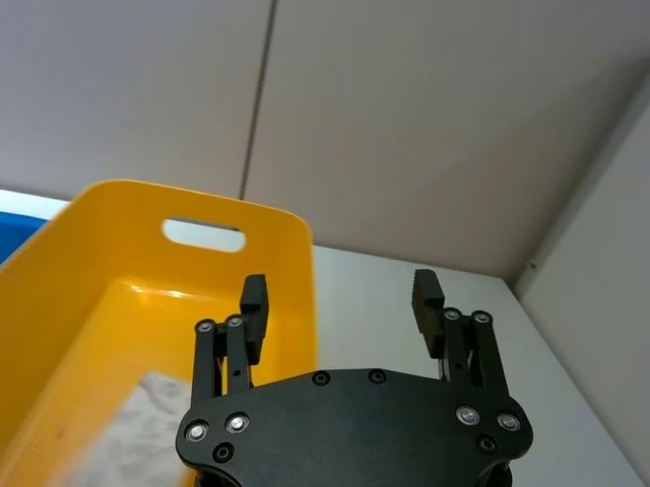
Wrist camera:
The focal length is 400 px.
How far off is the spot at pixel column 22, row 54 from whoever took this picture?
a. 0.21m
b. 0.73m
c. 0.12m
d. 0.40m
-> d. 0.40m
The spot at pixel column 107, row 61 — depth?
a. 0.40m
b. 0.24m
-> a. 0.40m
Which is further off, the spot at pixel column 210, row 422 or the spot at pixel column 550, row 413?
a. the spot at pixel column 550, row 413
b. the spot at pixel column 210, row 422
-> a. the spot at pixel column 550, row 413
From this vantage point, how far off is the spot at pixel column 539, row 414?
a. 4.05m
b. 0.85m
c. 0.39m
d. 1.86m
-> c. 0.39m
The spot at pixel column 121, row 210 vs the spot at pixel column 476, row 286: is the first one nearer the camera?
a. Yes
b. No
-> a. Yes
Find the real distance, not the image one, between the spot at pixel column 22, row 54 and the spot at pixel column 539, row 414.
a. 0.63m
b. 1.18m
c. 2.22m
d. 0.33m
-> a. 0.63m
